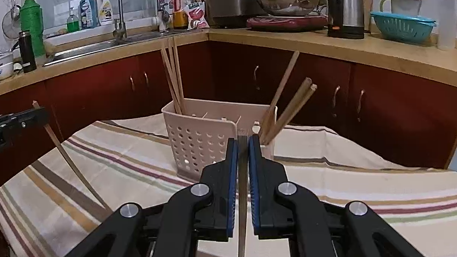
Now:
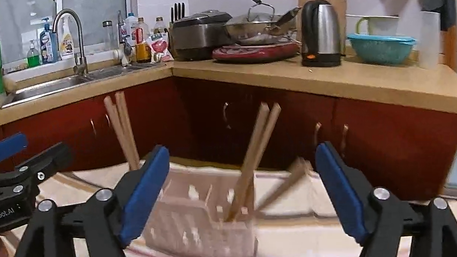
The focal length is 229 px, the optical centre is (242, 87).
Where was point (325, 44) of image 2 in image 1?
[349, 17]
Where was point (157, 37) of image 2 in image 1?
[194, 5]
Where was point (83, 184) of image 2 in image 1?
[122, 129]
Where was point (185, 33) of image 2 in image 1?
[221, 2]
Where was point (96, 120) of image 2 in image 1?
[135, 77]
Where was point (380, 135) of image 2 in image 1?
[392, 102]
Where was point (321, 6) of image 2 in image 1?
out of view
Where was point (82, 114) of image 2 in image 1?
[122, 71]
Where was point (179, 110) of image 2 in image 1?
[212, 73]
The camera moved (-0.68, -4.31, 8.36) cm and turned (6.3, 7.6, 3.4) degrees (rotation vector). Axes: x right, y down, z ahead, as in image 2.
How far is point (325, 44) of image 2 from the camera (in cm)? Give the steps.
Match in image 1: (349, 17)
Lens distortion: too large to triangulate
Depth by eye ≈ 71.8 cm
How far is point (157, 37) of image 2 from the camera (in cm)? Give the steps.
Match in image 1: (194, 5)
Lens distortion: too large to triangulate
Depth by eye ≈ 124.9 cm
